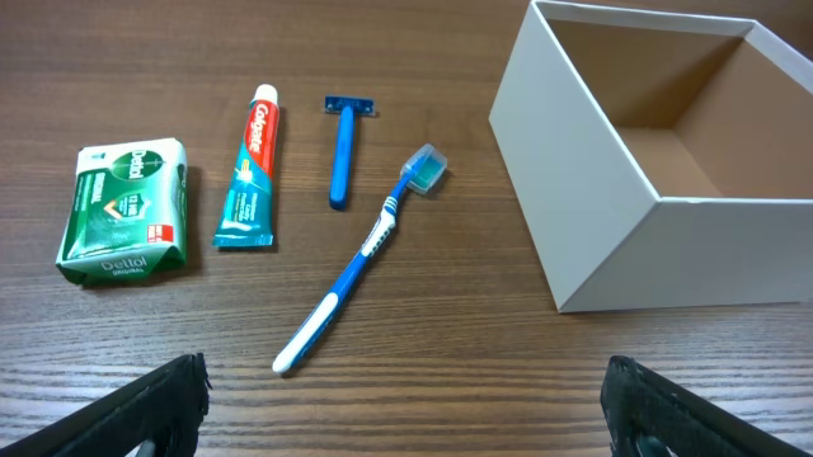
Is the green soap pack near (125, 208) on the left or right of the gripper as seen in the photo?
Left.
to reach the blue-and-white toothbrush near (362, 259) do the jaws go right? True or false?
False.
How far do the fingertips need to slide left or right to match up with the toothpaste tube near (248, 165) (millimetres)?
105 mm to the left.
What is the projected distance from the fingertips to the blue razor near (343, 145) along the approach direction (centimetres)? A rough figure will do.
22 cm.
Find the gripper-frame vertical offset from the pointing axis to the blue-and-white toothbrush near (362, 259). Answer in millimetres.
51 mm down.
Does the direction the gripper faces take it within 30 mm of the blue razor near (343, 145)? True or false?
False.
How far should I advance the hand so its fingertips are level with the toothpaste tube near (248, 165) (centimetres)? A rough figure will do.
19 cm.
